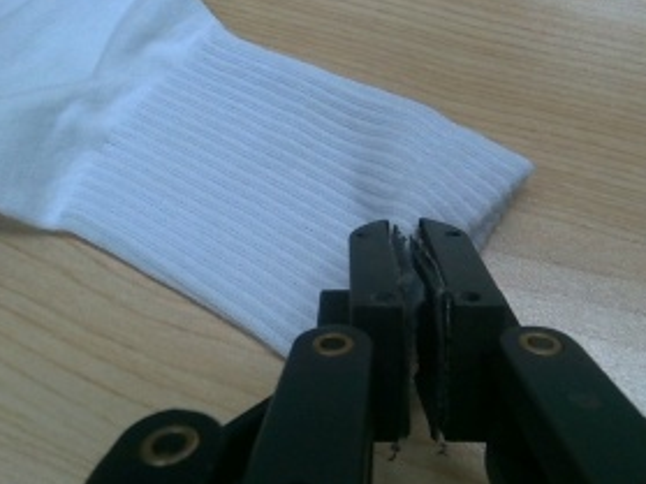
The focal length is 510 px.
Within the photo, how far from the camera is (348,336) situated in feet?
0.234

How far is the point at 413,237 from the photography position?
0.099m

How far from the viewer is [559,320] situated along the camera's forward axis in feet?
0.365

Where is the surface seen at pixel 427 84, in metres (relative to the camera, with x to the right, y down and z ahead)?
(0.030, -0.045, 0.140)

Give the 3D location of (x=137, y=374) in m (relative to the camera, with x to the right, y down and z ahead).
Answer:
(-0.044, 0.031, 0.124)

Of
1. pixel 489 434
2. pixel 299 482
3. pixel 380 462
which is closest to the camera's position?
pixel 299 482

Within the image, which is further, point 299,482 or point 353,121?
point 353,121

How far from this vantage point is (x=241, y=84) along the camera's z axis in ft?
0.490

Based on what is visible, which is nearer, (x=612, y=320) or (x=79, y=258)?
(x=612, y=320)

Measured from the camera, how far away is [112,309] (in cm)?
13.1

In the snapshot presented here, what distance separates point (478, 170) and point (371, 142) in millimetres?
31

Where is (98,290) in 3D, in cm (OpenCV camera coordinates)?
(-5.7, 1.2, 13.4)

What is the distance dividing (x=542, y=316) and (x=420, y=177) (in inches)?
1.69

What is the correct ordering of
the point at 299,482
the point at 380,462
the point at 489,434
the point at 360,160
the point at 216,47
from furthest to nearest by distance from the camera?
1. the point at 216,47
2. the point at 360,160
3. the point at 380,462
4. the point at 489,434
5. the point at 299,482

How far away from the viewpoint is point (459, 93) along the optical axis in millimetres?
137

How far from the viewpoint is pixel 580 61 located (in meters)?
0.135

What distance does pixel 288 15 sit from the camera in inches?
6.20

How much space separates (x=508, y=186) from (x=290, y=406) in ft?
0.271

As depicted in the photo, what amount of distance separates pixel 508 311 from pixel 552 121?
78mm

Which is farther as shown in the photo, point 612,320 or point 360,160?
point 360,160

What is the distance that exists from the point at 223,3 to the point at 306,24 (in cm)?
3.0

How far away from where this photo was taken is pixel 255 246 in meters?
0.130

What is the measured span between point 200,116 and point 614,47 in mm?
119
